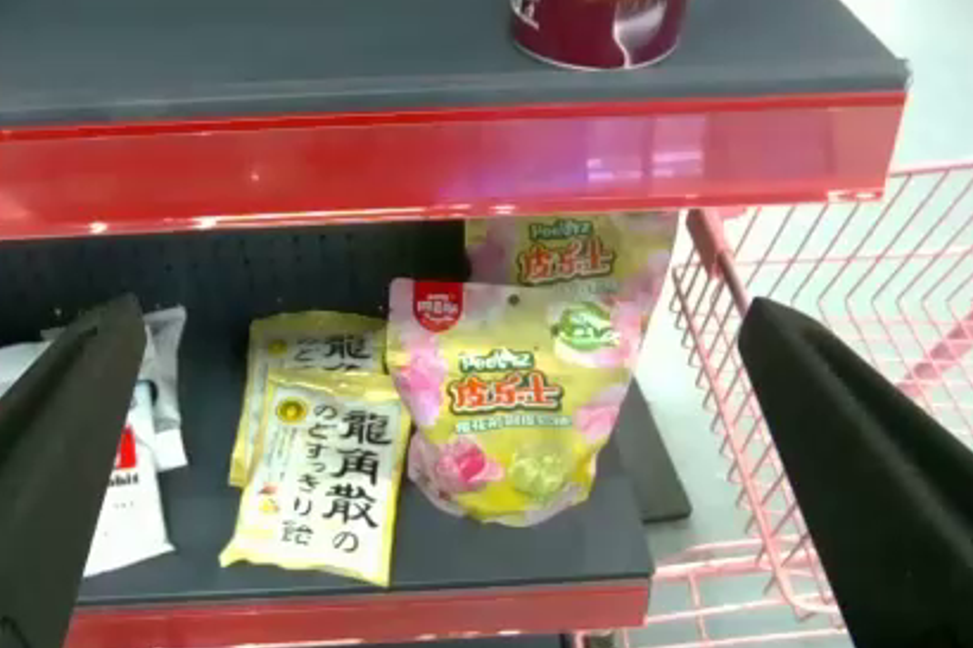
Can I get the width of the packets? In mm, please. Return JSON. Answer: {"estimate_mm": 120}
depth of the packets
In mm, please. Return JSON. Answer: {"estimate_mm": 641}
